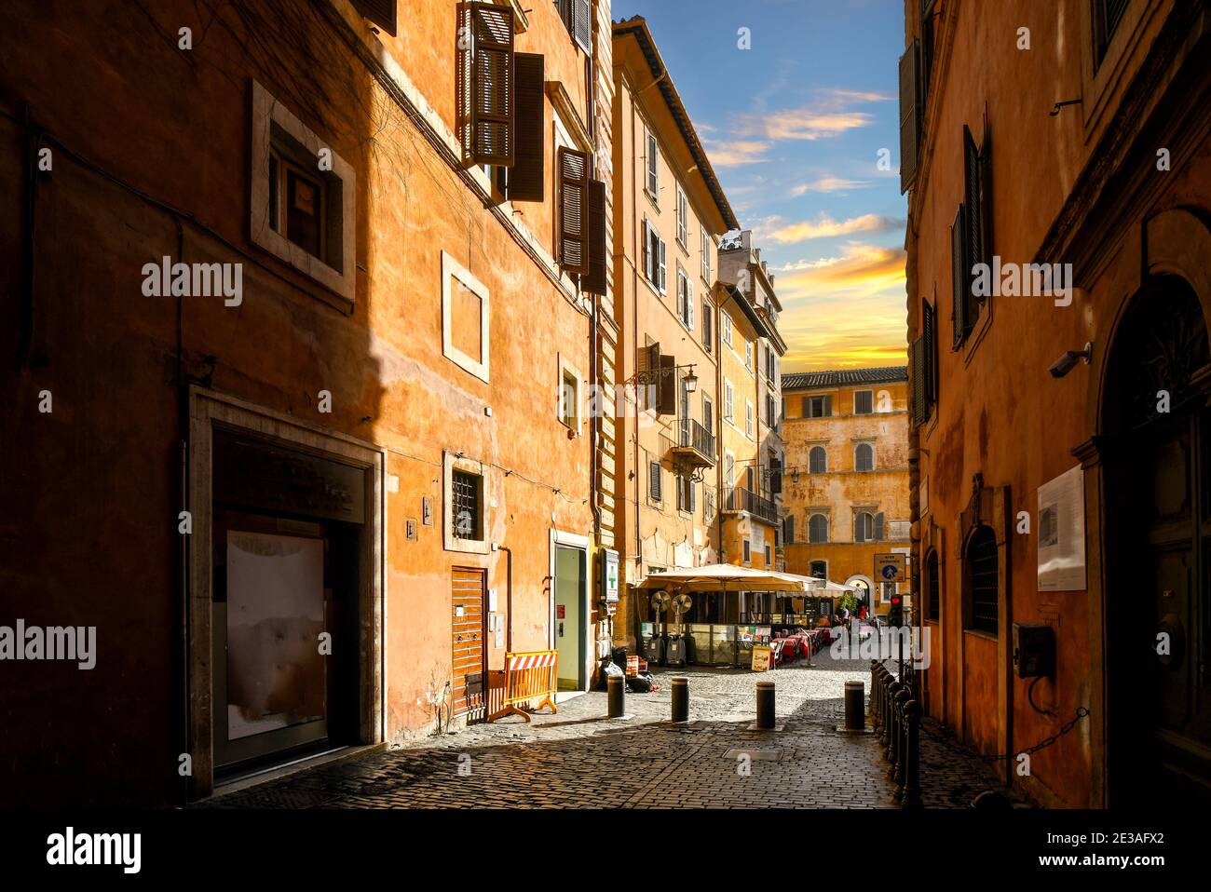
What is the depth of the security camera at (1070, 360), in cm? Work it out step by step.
Edge pixels: (1048, 372), (1092, 347)
True size ~ 31.8 cm
Size in the image = sqrt((1092 - 1048)**2 + (372 - 347)**2) = 51 px
Focal length ~ 1080 px
Depth = focal length * true size / size in the image = 1080 * 31.8 / 51 = 673.4 cm
